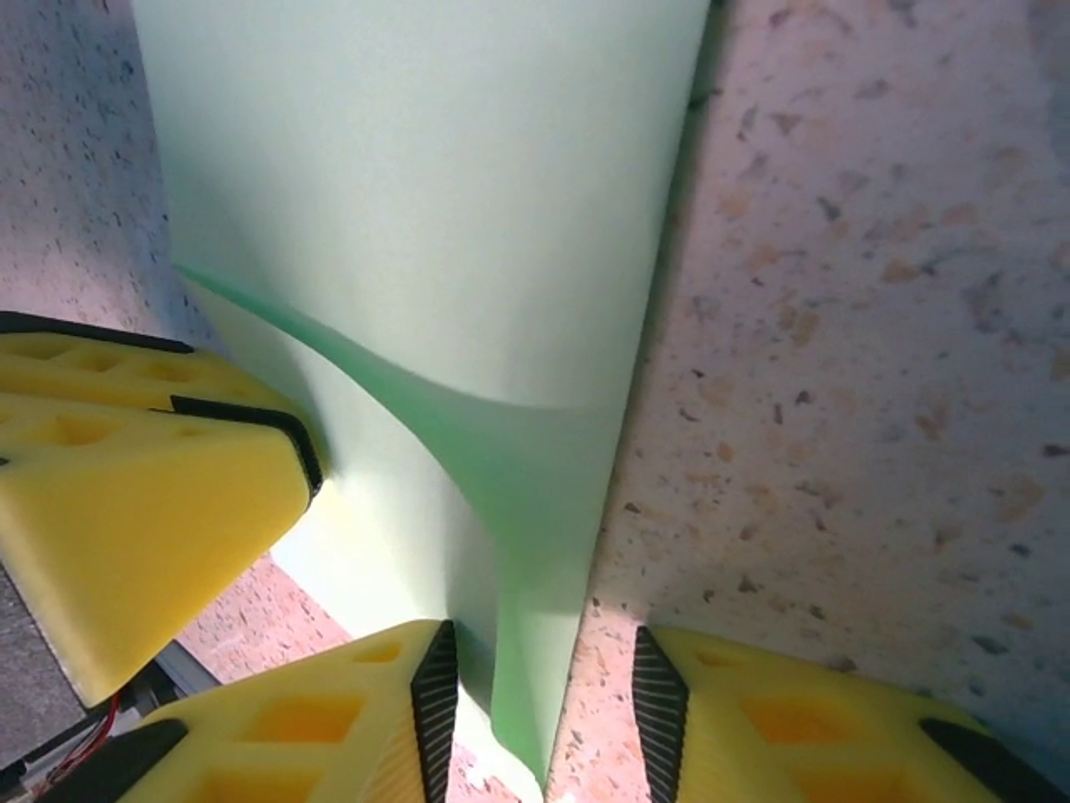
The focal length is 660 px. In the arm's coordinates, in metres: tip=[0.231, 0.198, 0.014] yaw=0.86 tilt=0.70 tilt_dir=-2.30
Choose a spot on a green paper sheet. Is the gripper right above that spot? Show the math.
Green paper sheet: at (418, 188)
Where the gripper would land: (581, 620)
Offset right in the picture ≈ -0.027 m
Offset up in the picture ≈ 0.060 m
Picture right, in the arm's axes = (cos(yaw), sin(yaw)) = (cos(0.86), sin(0.86)) = (0.652, 0.758)
Picture up, in the arm's axes = (-sin(yaw), cos(yaw)) = (-0.758, 0.652)
Move = offset right × picture right + offset up × picture up = -0.027 × (0.652, 0.758) + 0.060 × (-0.758, 0.652) = (-0.063, 0.019) m
Target = tip + move = (0.231, 0.198) + (-0.063, 0.019) = (0.168, 0.217) m
Length of the move = √((-0.063)² + 0.019²) = 0.066 m
Lined up (within 0.02 m)? 0.066 ≥ 0.02, so no
